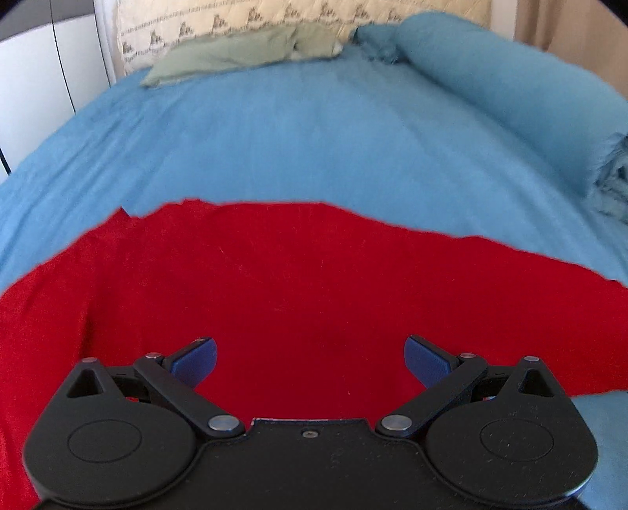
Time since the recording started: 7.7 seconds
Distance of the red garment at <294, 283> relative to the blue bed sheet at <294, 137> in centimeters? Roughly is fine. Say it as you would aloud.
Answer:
twenty-four centimetres
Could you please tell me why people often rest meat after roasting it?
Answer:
Resting helps the meat keep more of its juices when it is sliced.
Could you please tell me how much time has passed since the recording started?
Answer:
7.7 seconds
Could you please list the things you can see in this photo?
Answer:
Red cloth, blue bedding, pale green pillow, patterned cream cushion, black gripper
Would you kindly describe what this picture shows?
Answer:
A black gripper with two blue-tipped fingers is in front of a red cloth spread on a blue-covered bed, with a pale green pillow and a patterned cream cushion at the far end.
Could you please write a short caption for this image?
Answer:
A gripper facing a red cloth on a blue bed.
